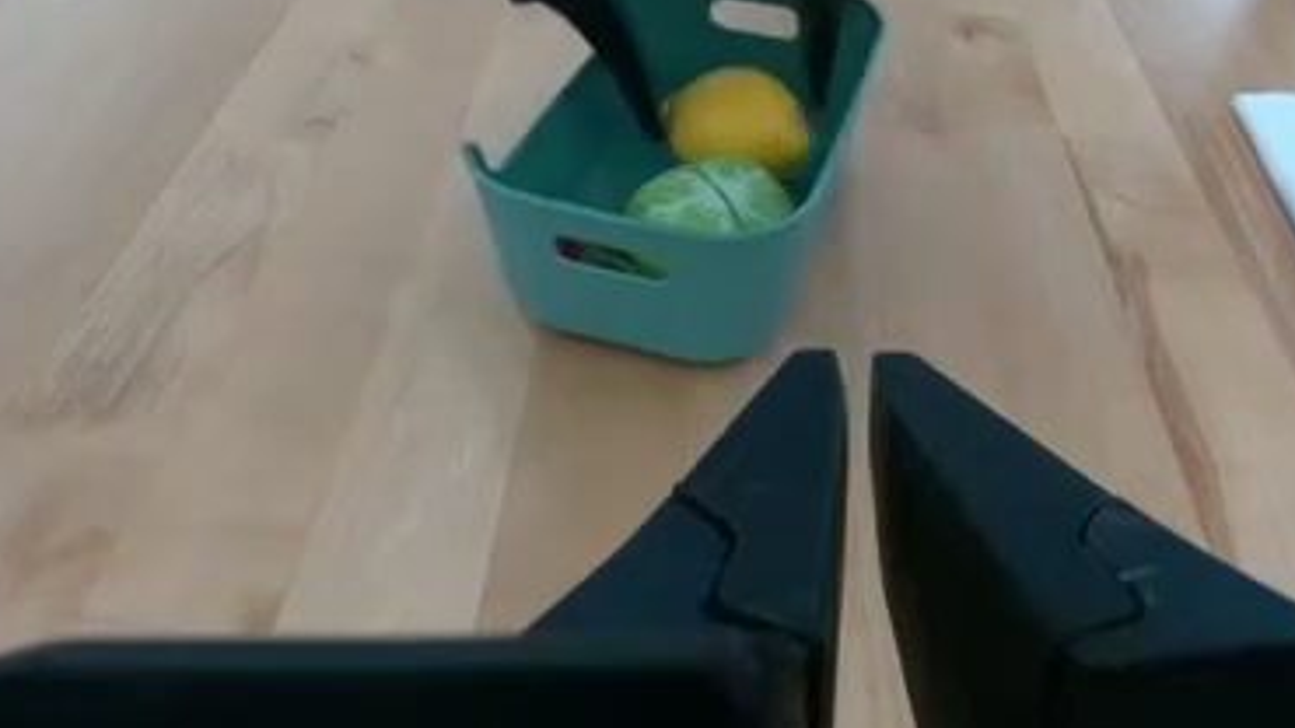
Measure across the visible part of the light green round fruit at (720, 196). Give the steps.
Physical size ≈ 4.7 cm
Edge pixels: (631, 196), (789, 196)
Size in the image = 789 − 631 = 158 px
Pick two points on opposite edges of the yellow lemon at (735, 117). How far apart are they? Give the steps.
Physical size ≈ 4.6 cm
Edge pixels: (671, 105), (805, 130)
Size in the image = √((805 − 671)² + (130 − 105)²) = 136 px
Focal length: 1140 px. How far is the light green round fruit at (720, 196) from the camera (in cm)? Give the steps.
Distance from the camera = focal length × physical size / size in the image = 1140 × 4.7 / 158 = 33.9 cm
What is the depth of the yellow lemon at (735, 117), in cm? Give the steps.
Distance from the camera = focal length × physical size / size in the image = 1140 × 4.6 / 136 = 38.6 cm
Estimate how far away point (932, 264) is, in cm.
37.4
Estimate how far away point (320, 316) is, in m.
0.341
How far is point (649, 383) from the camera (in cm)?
32.7
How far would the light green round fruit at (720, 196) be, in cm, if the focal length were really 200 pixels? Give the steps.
Distance from the camera = focal length × physical size / size in the image = 200 × 4.7 / 158 = 5.9 cm
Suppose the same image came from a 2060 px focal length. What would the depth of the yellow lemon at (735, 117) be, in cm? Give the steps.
Distance from the camera = focal length × physical size / size in the image = 2060 × 4.6 / 136 = 69.7 cm
